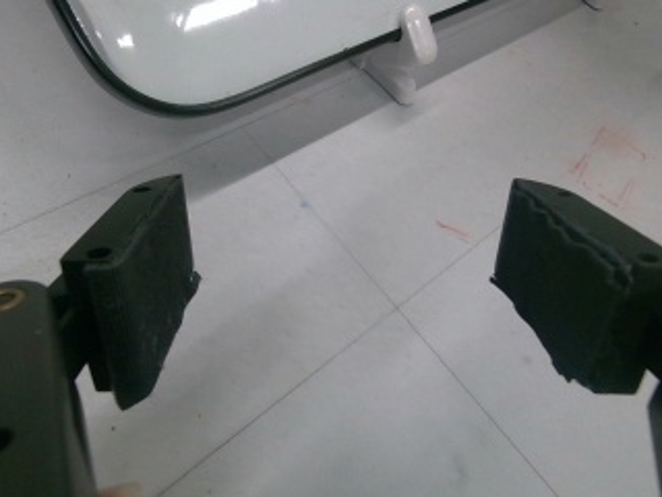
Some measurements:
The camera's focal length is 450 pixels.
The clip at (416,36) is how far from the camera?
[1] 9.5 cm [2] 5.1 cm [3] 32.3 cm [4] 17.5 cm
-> [4] 17.5 cm
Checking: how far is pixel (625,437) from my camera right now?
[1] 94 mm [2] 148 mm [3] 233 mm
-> [2] 148 mm
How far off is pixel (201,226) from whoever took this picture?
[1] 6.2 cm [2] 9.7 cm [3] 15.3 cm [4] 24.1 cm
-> [3] 15.3 cm
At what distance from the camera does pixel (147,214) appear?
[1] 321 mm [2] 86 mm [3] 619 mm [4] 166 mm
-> [2] 86 mm
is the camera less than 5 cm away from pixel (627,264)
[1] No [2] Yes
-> [1] No
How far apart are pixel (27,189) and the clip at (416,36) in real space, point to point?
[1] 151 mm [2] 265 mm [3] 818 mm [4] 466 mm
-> [1] 151 mm
